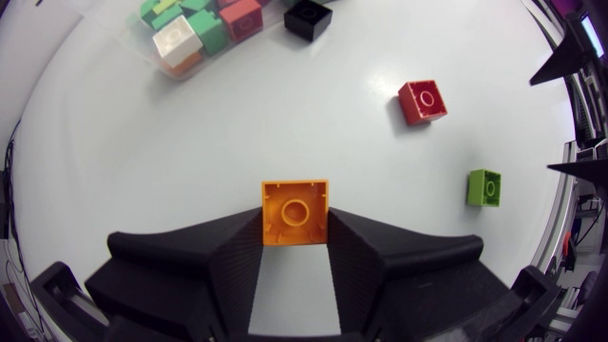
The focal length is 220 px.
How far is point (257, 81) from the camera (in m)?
0.169
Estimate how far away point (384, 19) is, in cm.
18.4
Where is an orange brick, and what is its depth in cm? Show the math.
Pixel: (295, 212)
Endpoints: (294, 180), (294, 244)
Span in pixels = 244 - 180 = 64 px
Actual span ≈ 3.1 cm
Depth = focal length · actual span / span in pixels = 220 · 3.1 / 64 = 10.7 cm
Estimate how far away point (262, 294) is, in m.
0.138
